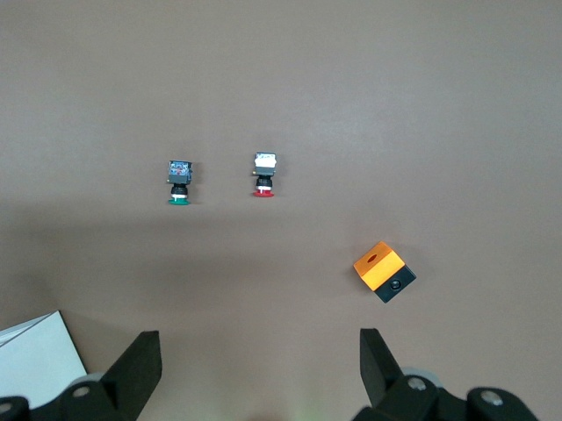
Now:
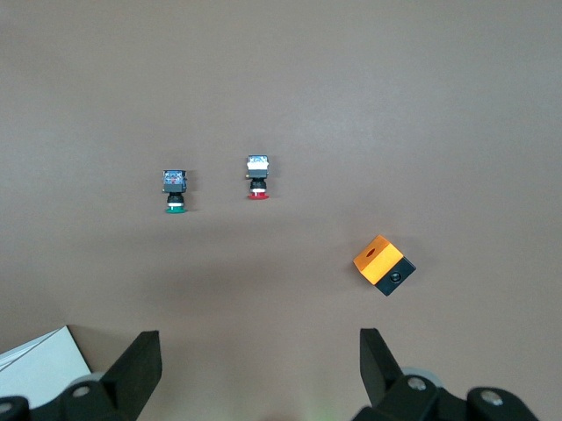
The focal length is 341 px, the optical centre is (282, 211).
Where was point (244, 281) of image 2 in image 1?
[243, 278]
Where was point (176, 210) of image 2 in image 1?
[179, 202]
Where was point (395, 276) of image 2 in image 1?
[395, 284]
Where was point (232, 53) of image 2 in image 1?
[247, 48]
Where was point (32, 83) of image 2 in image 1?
[41, 63]
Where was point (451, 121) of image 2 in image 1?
[462, 132]
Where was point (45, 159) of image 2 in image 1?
[49, 140]
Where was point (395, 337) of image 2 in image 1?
[390, 344]
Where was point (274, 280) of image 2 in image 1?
[273, 279]
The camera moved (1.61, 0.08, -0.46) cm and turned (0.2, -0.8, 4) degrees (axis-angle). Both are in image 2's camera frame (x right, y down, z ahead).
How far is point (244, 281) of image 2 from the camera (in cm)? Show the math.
Match in image 1: (243, 278)
Lens distortion: small
With the camera's turn undone = (243, 278) rotated by (-0.2, 0.8, -4) degrees = (253, 282)
Disparity in x = 253 - 244 = 9 px, too small to triangulate
Depth ≈ 66.3 cm
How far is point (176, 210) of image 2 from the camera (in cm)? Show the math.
Match in image 1: (179, 202)
Lens distortion: small
With the camera's turn undone = (179, 202) rotated by (-0.2, 0.8, -4) degrees = (184, 210)
Disparity in x = 184 - 176 = 8 px, too small to triangulate
Depth ≈ 62.1 cm
